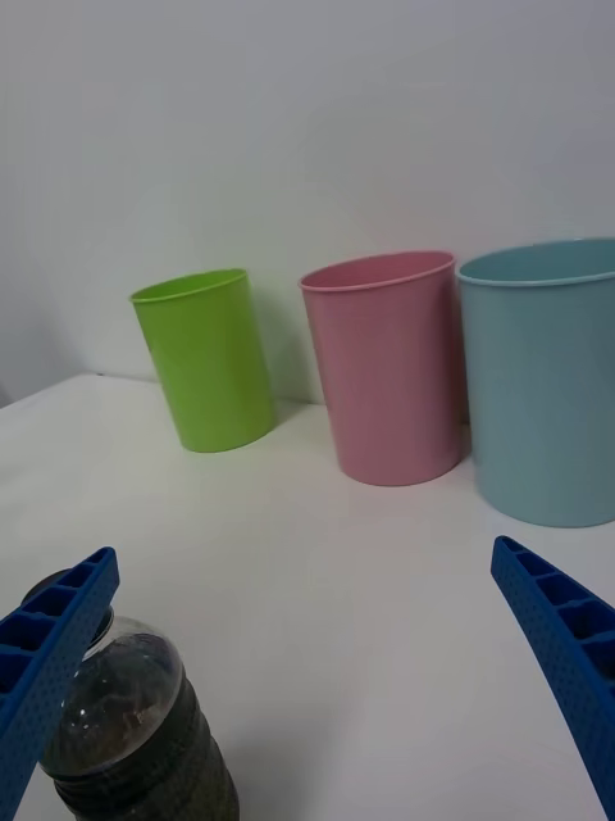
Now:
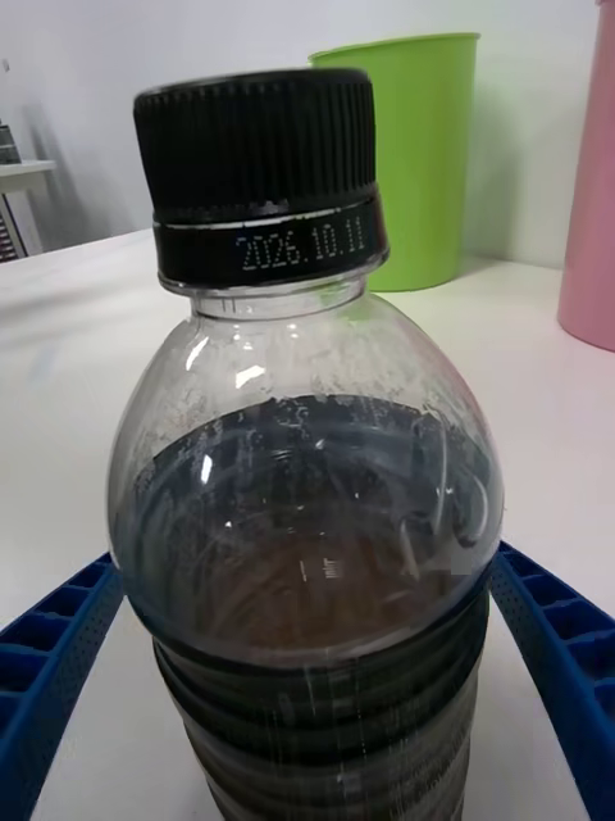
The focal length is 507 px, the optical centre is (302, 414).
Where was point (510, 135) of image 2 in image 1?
[289, 322]
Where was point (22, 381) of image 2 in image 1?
out of view
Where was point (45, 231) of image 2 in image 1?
out of view
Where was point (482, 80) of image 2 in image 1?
[261, 288]
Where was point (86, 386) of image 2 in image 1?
out of view
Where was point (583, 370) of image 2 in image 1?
[347, 505]
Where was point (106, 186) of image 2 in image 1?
out of view
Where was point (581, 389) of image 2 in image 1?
[343, 522]
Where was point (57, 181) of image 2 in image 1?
out of view
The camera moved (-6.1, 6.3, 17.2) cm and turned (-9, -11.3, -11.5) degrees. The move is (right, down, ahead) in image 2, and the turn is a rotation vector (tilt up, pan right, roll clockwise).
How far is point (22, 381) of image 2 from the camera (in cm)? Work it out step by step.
In image 1: out of view, so can't triangulate
Estimated depth: about 44.4 cm
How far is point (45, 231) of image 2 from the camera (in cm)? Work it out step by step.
In image 1: out of view, so can't triangulate
Estimated depth: about 217.7 cm
